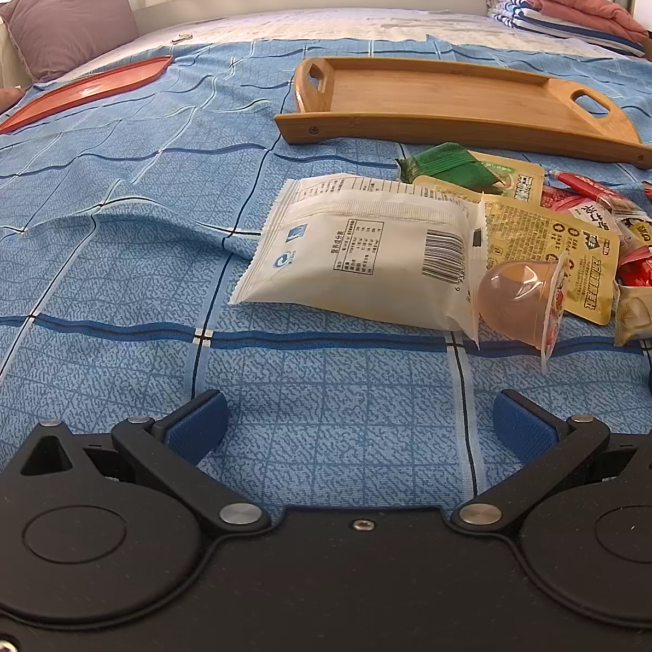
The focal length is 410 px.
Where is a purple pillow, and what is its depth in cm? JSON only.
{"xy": [67, 20], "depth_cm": 85.1}
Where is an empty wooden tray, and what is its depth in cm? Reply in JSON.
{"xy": [453, 97], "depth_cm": 40.5}
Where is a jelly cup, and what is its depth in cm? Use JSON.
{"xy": [524, 302], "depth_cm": 15.3}
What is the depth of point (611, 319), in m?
0.177
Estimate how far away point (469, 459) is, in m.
0.130
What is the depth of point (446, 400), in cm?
14.8
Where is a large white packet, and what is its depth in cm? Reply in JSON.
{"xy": [371, 255], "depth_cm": 17.0}
